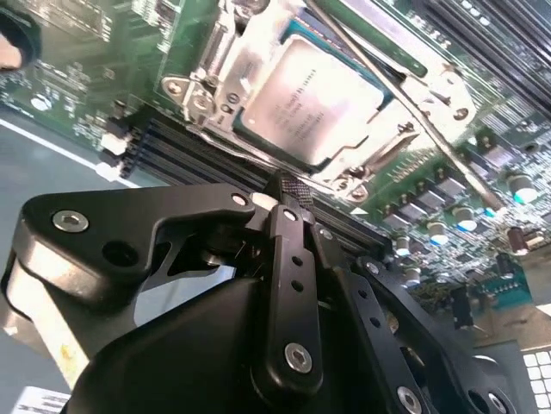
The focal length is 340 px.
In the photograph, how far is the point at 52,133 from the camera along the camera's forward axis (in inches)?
6.60

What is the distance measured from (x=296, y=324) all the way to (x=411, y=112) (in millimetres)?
85

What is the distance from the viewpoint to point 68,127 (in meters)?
0.164

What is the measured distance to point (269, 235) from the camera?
104 millimetres

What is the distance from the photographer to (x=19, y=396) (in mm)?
118

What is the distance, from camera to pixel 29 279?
6.6 centimetres

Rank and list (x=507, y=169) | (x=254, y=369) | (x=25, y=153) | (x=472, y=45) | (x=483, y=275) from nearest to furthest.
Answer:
(x=254, y=369) → (x=472, y=45) → (x=507, y=169) → (x=25, y=153) → (x=483, y=275)

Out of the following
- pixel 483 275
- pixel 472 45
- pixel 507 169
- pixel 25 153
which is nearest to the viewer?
pixel 472 45

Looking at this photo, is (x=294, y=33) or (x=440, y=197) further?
(x=440, y=197)

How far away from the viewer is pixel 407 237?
17.9 cm

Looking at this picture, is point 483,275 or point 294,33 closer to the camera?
point 294,33

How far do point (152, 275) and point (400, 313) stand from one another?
74 millimetres

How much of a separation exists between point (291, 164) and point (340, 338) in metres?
0.086

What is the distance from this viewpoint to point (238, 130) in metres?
0.140

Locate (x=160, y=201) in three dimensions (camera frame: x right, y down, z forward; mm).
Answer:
(-30, -1, 90)

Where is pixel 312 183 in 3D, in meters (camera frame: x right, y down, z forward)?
(0.017, -0.011, 0.158)

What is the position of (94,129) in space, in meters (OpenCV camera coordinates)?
(-0.087, -0.037, 0.163)

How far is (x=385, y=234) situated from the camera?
0.591 feet

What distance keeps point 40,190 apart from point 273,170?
0.107m

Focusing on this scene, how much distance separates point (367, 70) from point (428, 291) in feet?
0.523

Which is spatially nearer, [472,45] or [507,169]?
[472,45]

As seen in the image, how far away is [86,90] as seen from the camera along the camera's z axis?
14.6cm
